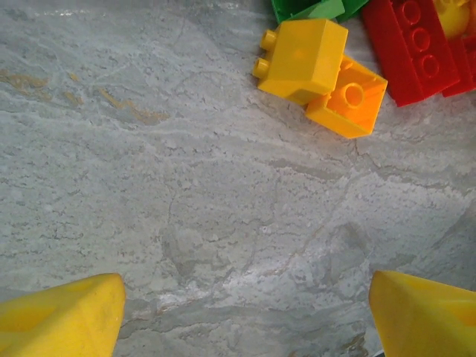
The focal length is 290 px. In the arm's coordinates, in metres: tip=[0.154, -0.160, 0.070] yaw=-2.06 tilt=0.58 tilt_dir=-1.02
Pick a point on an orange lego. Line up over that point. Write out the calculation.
Orange lego: at (347, 111)
Spot straight below the gripper: (208, 252)
Error right in the picture: about 0.069 m
Error up in the picture: about 0.073 m
Picture right, in the arm's axes = (cos(yaw), sin(yaw)) = (cos(-2.06), sin(-2.06)) = (-0.470, -0.883)
Picture up, in the arm's axes = (-sin(yaw), cos(yaw)) = (0.883, -0.470)
Move = error right * picture right + error up * picture up = 0.069 * (-0.470, -0.883) + 0.073 * (0.883, -0.470) = (0.032, -0.095) m
Target = tip + move = (0.154, -0.160) + (0.032, -0.095) = (0.186, -0.255) m
Length of the move = sqrt(0.032^2 + (-0.095)^2) = 0.100 m
Lined up before the move (within 0.02 m)? 0.100 >= 0.02, so no
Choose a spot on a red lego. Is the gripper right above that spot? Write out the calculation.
Red lego: at (404, 27)
Spot straight below the gripper: (208, 252)
Error right in the picture: about 0.107 m
Error up in the picture: about 0.124 m
Picture right, in the arm's axes = (cos(yaw), sin(yaw)) = (cos(-2.06), sin(-2.06)) = (-0.470, -0.883)
Picture up, in the arm's axes = (-sin(yaw), cos(yaw)) = (0.883, -0.470)
Move = error right * picture right + error up * picture up = 0.107 * (-0.470, -0.883) + 0.124 * (0.883, -0.470) = (0.059, -0.153) m
Target = tip + move = (0.154, -0.160) + (0.059, -0.153) = (0.213, -0.313) m
Length of the move = sqrt(0.059^2 + (-0.153)^2) = 0.164 m
Lined up (within 0.02 m)? 0.164 >= 0.02, so no
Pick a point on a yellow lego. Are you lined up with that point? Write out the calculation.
Yellow lego: at (298, 70)
Spot straight below the gripper: (208, 252)
Error right in the picture: about 0.037 m
Error up in the picture: about 0.089 m
Picture right, in the arm's axes = (cos(yaw), sin(yaw)) = (cos(-2.06), sin(-2.06)) = (-0.470, -0.883)
Picture up, in the arm's axes = (-sin(yaw), cos(yaw)) = (0.883, -0.470)
Move = error right * picture right + error up * picture up = 0.037 * (-0.470, -0.883) + 0.089 * (0.883, -0.470) = (0.061, -0.075) m
Target = tip + move = (0.154, -0.160) + (0.061, -0.075) = (0.215, -0.235) m
Length of the move = sqrt(0.061^2 + (-0.075)^2) = 0.097 m
Lined up (within 0.02 m)? 0.097 >= 0.02, so no
